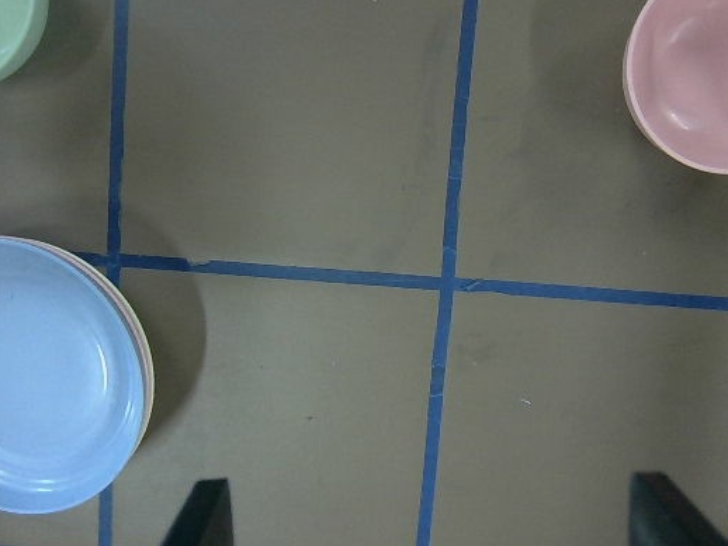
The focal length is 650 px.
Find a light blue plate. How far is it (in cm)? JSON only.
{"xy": [35, 382], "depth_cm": 48.6}
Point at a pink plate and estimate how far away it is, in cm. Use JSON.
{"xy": [723, 75], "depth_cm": 44.5}
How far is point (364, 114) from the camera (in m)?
0.464
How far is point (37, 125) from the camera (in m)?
0.470
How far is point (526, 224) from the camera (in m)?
0.470
